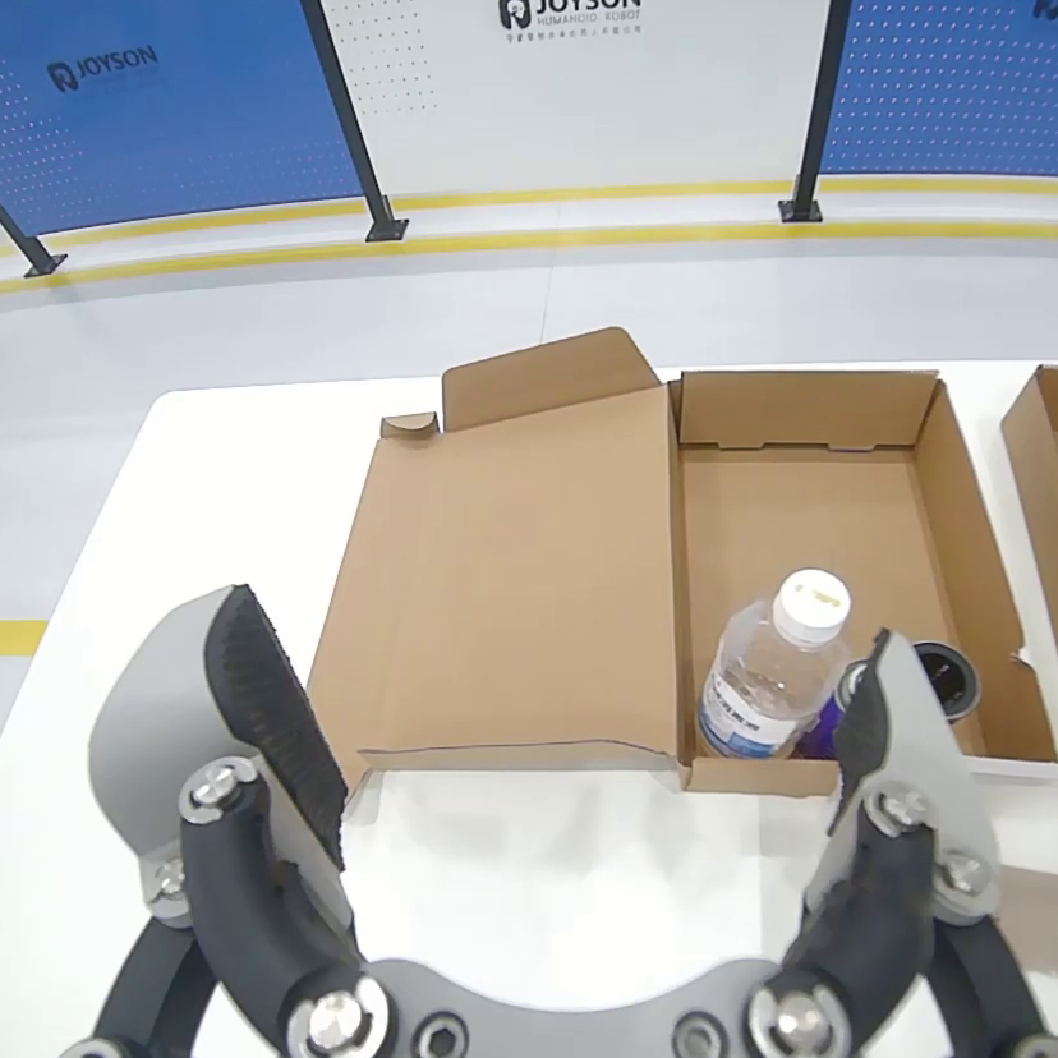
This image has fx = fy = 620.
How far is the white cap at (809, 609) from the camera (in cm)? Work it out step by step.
Real size ≈ 3.4 cm
Edges: (793, 642), (828, 573)
Size in pixels = √((828 − 793)² + (642 − 573)²) = 77 px
Distance from the camera = focal length × real size / size in pixels = 620 × 3.4 / 77 = 27.4 cm
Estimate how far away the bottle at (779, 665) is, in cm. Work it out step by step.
Real size ≈ 5.9 cm
Edges: (725, 632), (828, 696)
Size in pixels = √((828 − 725)² + (696 − 632)²) = 121 px
Distance from the camera = focal length × real size / size in pixels = 620 × 5.9 / 121 = 30.2 cm
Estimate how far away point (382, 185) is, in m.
2.146
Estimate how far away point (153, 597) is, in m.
0.509
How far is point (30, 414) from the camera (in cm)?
185.1
